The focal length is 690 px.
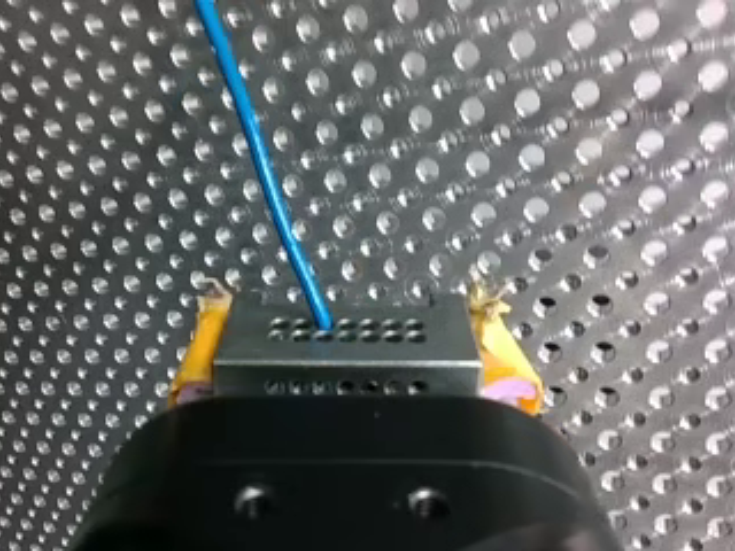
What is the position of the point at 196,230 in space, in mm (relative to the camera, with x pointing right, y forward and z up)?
(-80, 321, 21)

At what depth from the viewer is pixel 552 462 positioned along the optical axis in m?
0.083

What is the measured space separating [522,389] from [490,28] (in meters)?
0.170

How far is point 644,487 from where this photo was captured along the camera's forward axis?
0.958 ft

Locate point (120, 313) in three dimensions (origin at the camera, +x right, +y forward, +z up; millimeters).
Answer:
(-128, 354, -20)

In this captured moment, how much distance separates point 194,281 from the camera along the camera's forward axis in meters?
0.332

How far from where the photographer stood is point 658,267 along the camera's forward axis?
0.259 metres

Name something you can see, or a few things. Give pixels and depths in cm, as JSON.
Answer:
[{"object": "grey connector", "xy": [347, 340], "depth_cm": 11.7}]

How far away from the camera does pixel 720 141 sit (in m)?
0.239

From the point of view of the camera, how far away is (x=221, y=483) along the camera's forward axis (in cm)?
7.5

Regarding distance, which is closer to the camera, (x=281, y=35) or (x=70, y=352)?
(x=281, y=35)

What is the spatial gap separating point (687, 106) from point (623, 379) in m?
0.107

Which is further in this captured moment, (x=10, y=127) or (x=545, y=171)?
(x=10, y=127)

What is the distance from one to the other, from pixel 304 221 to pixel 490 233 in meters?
0.081

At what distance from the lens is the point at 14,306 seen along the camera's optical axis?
378 mm

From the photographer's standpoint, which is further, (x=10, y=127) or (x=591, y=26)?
(x=10, y=127)

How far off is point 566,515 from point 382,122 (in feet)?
0.720

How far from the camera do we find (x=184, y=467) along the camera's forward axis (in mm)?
78
